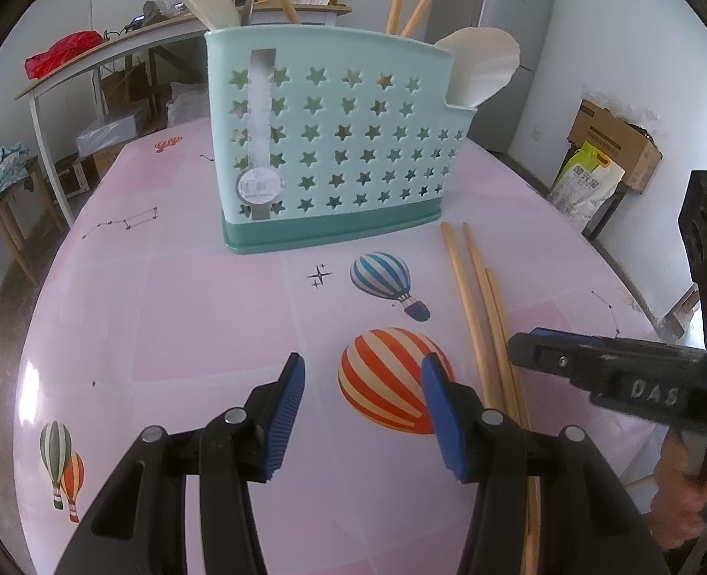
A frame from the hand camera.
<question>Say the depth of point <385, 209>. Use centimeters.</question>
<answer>21.3 cm</answer>
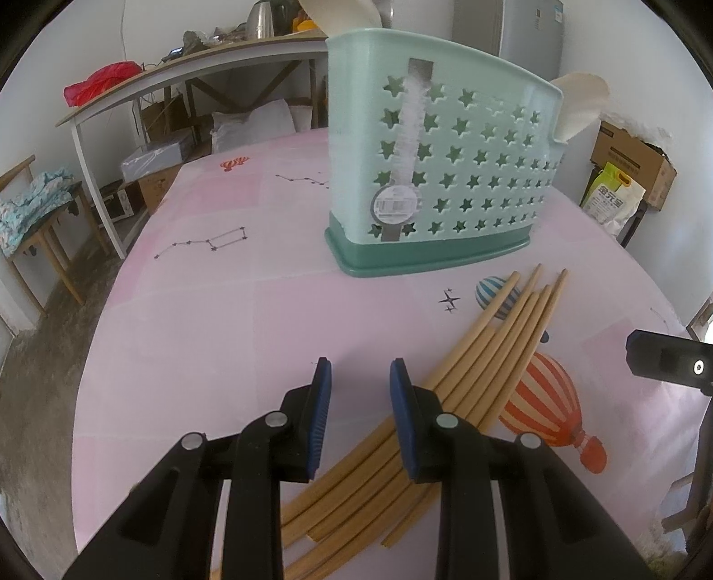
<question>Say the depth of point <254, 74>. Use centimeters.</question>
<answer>129.8 cm</answer>
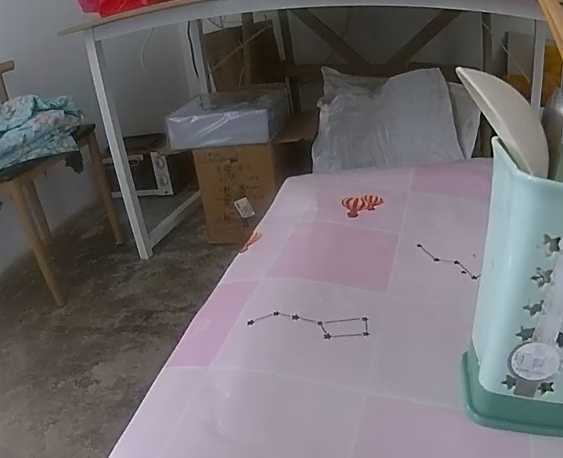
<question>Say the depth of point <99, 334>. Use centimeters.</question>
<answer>114.3 cm</answer>
